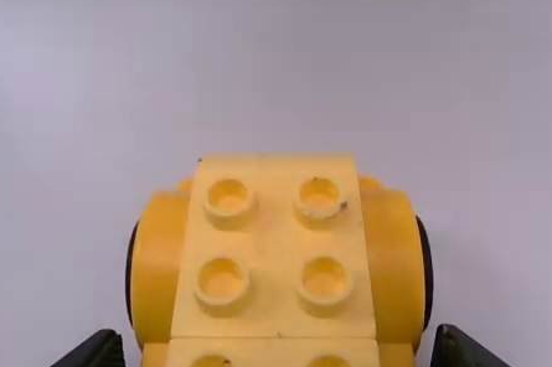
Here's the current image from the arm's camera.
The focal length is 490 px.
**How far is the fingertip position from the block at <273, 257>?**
3.2 centimetres

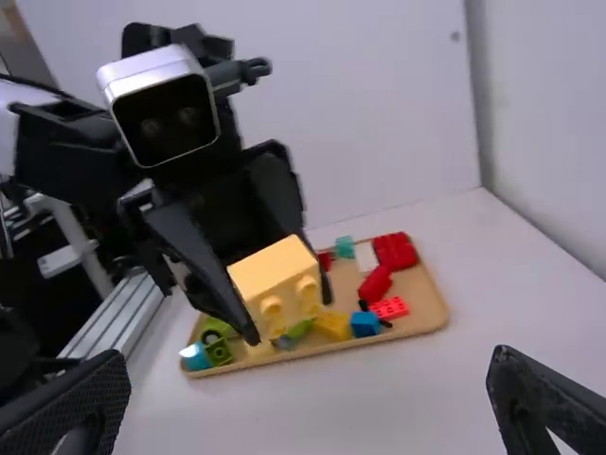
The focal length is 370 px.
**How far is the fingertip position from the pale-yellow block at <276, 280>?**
5.4 centimetres

